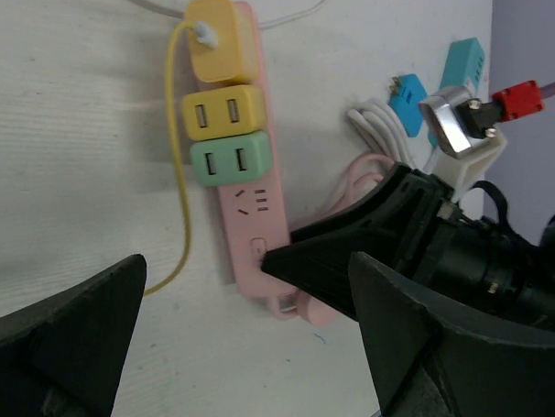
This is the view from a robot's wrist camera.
If someone said the small blue plug at <407, 101> is nearer the camera than the yellow cube plug at <218, 41>, would they be wrong or right?
wrong
Viewing this photo the right way up, on which side of the small blue plug at <407, 101> does the mustard-yellow two-port adapter at <223, 112> appear: left or right?
left
If the small blue plug at <407, 101> were stacked directly on top of the mustard-yellow two-port adapter at <223, 112>, which way would the small blue plug at <407, 101> have to shift sideways in the image: right or left?
left
If the camera faces along -z, as in OpenGL, which would have the larger z coordinate, the yellow cube plug at <218, 41> or the small blue plug at <407, 101>?
the yellow cube plug
